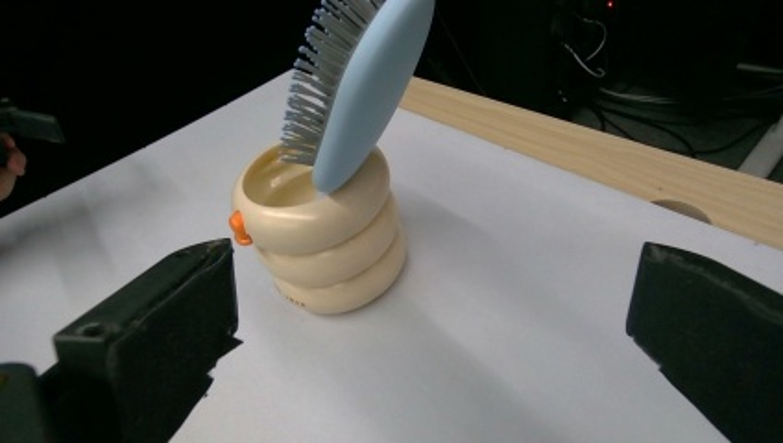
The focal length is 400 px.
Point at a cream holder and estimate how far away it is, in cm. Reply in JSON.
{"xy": [327, 239], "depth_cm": 23.1}
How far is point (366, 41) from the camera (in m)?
0.15
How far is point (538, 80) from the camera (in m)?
1.34
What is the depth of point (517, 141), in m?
0.42
